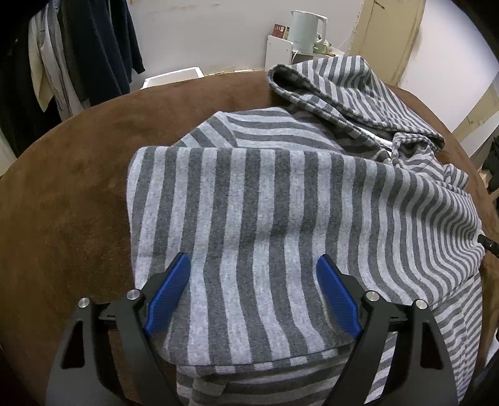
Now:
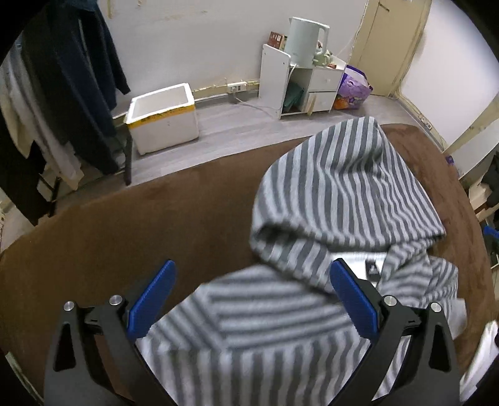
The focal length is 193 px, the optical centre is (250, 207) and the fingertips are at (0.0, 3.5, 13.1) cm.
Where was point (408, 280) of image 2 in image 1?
[422, 166]
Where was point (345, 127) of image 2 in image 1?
[337, 59]
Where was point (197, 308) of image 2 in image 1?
[214, 125]
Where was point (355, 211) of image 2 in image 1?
[354, 104]
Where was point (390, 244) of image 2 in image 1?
[393, 130]
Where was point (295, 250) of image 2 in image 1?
[305, 96]
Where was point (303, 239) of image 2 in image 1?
[311, 93]
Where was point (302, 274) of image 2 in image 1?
[314, 107]
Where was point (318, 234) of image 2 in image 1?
[323, 92]
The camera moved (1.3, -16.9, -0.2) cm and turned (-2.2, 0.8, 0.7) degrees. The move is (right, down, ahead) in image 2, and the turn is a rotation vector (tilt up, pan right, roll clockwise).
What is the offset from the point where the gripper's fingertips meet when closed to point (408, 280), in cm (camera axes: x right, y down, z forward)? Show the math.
Match in image 1: (422, 166)
Lens distortion: too large to triangulate
Estimated depth ≈ 18.6 cm
Right of the camera ≈ 22.1 cm
Down from the camera ≈ 10.3 cm
From the fingertips = (right, down, depth) - fingertips = (22.1, 10.3, 18.6) - (0.0, 3.5, 13.1) = (22.1, 6.8, 5.5) cm
Would the fingertips close on that exact spot? no
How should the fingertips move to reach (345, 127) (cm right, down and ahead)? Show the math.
Match in image 1: (337, 59)
Lens distortion: too large to triangulate
Estimated depth ≈ 24.7 cm
Right of the camera ≈ 14.4 cm
Down from the camera ≈ -12.0 cm
From the fingertips = (right, down, depth) - fingertips = (14.4, -12.0, 24.7) - (0.0, 3.5, 13.1) = (14.4, -15.5, 11.6) cm
Would the fingertips close on that exact spot? no
